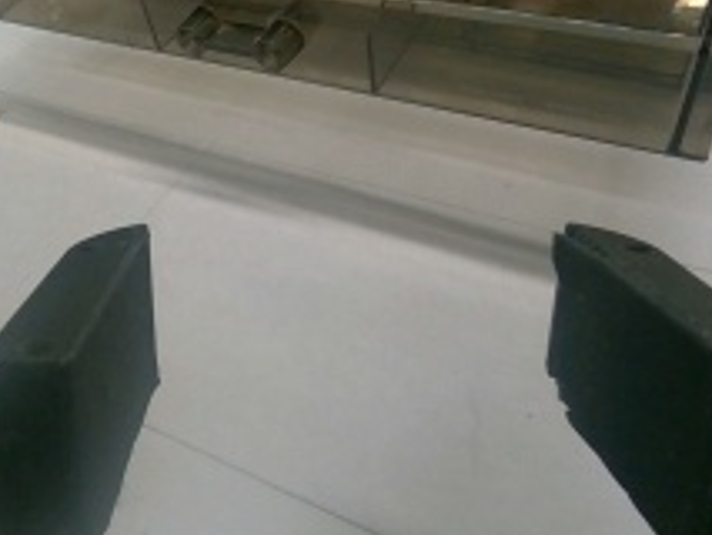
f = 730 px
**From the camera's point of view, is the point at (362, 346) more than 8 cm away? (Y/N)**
Y

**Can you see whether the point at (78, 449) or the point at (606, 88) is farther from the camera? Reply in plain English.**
The point at (606, 88), by depth.

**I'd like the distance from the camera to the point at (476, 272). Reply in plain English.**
Maybe 18.9 cm.

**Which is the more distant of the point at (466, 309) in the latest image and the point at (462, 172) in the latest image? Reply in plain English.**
The point at (462, 172) in the latest image, by depth.

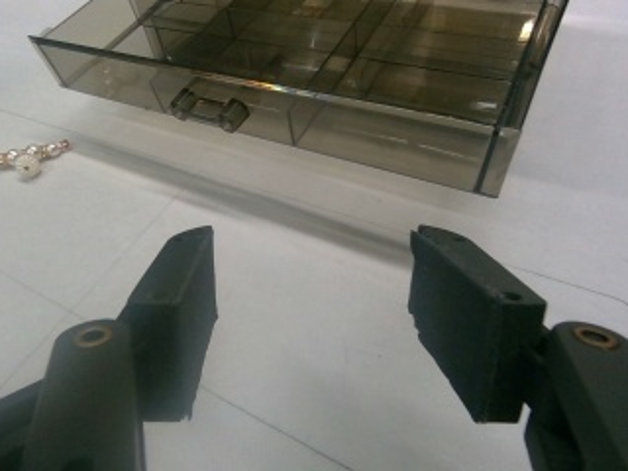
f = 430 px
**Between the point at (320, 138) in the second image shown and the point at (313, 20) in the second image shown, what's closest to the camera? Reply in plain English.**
The point at (320, 138) in the second image shown, by the look of it.

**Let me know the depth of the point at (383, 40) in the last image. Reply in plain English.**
Estimated at 21.5 cm.

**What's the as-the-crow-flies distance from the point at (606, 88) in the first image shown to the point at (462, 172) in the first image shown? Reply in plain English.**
My estimate is 5.9 cm.

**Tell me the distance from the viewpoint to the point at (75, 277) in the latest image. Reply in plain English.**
Somewhere near 17.9 cm.

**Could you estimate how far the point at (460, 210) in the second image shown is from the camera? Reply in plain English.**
The depth is 19.1 cm.

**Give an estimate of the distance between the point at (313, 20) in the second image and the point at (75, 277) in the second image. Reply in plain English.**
It's about 17.0 cm.

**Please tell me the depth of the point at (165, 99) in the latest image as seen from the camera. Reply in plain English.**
I'd say 19.2 cm.

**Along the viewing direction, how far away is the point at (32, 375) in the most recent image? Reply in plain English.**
Its depth is about 15.0 cm.

